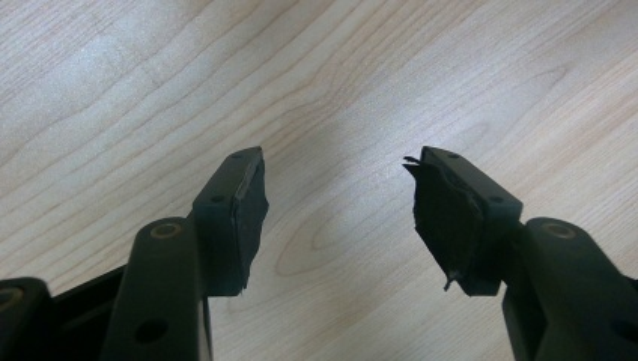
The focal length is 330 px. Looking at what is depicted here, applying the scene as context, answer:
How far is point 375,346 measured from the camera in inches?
6.68

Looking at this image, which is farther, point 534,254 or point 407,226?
point 407,226

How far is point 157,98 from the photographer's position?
0.141 meters

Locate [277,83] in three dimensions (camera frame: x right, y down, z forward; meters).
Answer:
(-0.019, -0.043, 0.146)

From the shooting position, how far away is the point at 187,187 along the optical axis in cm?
14.8

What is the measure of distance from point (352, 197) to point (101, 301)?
10.9cm

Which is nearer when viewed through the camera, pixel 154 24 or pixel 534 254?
pixel 534 254

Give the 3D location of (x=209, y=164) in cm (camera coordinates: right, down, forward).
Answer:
(-4.9, -0.7, 14.7)

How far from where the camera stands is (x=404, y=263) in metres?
0.165

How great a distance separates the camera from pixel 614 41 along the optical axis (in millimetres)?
161

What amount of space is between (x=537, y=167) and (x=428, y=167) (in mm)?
99

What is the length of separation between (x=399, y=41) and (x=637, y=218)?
0.162m

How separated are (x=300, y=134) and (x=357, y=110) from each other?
29 millimetres

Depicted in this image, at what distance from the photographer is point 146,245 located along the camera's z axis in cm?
6.9

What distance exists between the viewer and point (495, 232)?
7.7 cm

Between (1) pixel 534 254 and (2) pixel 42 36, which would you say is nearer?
(1) pixel 534 254

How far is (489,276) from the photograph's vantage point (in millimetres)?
82

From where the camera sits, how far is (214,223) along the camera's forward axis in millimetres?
77

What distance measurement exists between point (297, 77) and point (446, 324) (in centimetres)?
14.7

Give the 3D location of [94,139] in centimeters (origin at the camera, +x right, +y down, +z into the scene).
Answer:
(-9.8, -1.8, 14.1)

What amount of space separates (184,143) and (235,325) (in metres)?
0.091
